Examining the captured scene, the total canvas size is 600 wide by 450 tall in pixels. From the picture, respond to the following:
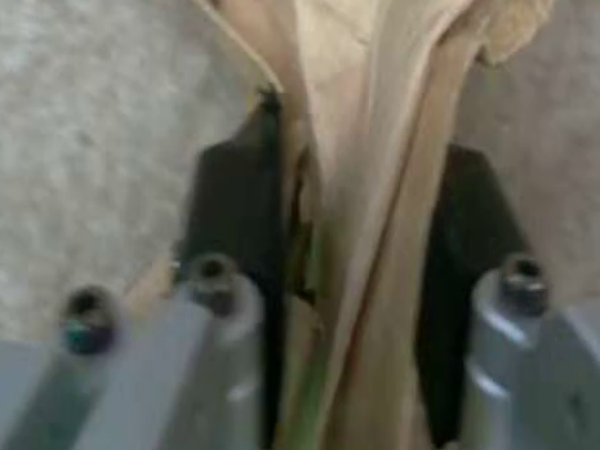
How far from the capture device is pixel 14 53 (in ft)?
0.52

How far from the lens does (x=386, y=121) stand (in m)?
0.11

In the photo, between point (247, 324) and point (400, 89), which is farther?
point (400, 89)

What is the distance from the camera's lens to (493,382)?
0.302ft

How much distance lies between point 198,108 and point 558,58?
0.275 ft

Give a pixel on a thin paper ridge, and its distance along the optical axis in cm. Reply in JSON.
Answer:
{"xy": [380, 54], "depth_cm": 11.8}

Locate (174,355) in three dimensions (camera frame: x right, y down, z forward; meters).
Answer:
(-0.015, 0.011, 0.075)

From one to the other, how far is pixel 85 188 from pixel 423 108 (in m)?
0.09

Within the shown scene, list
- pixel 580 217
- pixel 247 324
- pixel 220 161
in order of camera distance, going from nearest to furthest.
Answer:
pixel 247 324, pixel 220 161, pixel 580 217

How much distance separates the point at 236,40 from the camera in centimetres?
13.2

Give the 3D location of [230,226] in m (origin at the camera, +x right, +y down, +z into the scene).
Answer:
(-0.011, 0.000, 0.098)

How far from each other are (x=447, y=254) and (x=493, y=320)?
0.042 feet

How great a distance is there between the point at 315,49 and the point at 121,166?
2.28 inches

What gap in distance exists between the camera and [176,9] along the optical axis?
0.15 m

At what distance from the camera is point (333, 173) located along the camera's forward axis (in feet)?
0.39

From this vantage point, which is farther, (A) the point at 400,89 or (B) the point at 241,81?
(B) the point at 241,81

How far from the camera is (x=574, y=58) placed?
141mm

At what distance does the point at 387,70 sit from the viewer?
115mm
